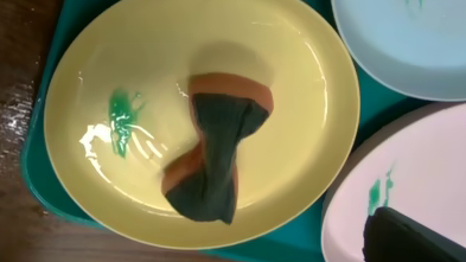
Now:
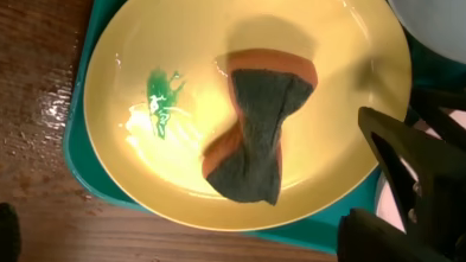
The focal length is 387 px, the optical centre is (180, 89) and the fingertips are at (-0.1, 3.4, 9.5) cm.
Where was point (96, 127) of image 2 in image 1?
[56, 143]
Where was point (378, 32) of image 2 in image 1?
[330, 63]
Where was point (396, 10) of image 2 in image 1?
[346, 42]
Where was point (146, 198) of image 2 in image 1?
[103, 215]
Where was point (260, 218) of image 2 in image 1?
[215, 237]
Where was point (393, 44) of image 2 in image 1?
[343, 74]
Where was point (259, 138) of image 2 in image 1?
[217, 159]
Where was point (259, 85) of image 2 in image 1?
[218, 109]
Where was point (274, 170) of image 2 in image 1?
[230, 190]
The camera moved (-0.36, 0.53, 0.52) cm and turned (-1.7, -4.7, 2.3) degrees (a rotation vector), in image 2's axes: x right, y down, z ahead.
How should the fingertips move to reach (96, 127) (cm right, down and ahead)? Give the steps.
Match in image 1: (56, 143)
Lens distortion: small
Corrected for the turn = (56, 143) rotated by (1.7, 4.7, -2.3) degrees = (93, 134)
Parallax in y = 134 - 127 = 7 px, too small to triangulate
Estimated depth ≈ 23.1 cm
Right of the camera = (x - centre x) * depth / focal length = (96 - 180) * 23.1 / 387 = -5.0 cm
Down from the camera = (y - centre y) * depth / focal length = (127 - 89) * 23.1 / 387 = 2.3 cm
Offset = (right, down, depth) - fingertips = (-5.0, 2.3, 23.1) - (-0.1, 3.4, 9.5) = (-4.9, -1.1, 13.6) cm
Would the fingertips close on that exact spot? no
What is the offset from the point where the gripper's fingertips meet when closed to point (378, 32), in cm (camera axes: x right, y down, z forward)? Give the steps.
Match in image 1: (330, 63)
Lens distortion: small, but the shift is too small to rely on once the turn is undone
Estimated depth ≈ 21.3 cm
Right of the camera ≈ 11.1 cm
Down from the camera ≈ -3.1 cm
Offset = (right, down, depth) - fingertips = (11.1, -3.1, 21.3) - (-0.1, 3.4, 9.5) = (11.2, -6.5, 11.8) cm
Would the fingertips close on that exact spot? no
